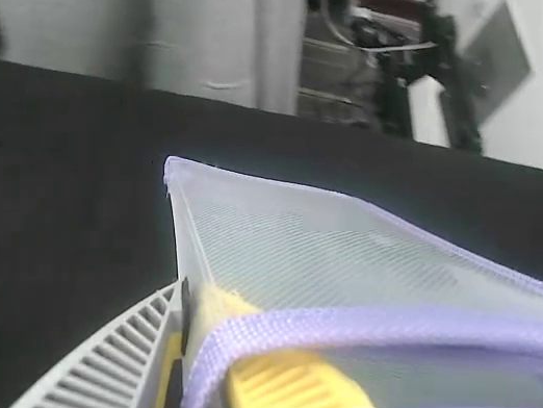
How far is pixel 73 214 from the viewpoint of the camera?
1.090 feet

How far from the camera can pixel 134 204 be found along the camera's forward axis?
13.66 inches

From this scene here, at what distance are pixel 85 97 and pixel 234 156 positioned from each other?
13.4 centimetres

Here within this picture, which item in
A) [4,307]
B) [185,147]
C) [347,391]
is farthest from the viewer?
[185,147]

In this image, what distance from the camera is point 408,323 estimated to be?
4.36 inches

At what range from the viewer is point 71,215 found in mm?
332

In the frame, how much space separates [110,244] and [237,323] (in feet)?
0.824

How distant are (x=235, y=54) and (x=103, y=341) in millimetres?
502

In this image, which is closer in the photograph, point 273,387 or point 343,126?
point 273,387

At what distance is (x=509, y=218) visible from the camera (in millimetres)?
413

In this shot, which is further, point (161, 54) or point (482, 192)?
point (161, 54)

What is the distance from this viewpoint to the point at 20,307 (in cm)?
29.4

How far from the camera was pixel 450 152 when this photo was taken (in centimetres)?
43.8

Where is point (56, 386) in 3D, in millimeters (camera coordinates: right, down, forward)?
(-40, 34, 86)

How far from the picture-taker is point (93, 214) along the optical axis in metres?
0.336

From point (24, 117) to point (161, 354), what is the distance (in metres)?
0.328

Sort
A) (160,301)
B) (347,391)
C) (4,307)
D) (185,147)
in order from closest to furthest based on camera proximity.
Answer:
(347,391) → (160,301) → (4,307) → (185,147)

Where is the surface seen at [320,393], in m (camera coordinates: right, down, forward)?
(0.009, 0.035, 0.089)

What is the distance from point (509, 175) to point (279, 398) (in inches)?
16.21

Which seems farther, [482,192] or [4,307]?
[482,192]

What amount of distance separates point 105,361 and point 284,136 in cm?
33.0

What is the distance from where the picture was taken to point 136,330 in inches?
4.34

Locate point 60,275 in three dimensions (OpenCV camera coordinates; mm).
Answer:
(-142, 48, 310)
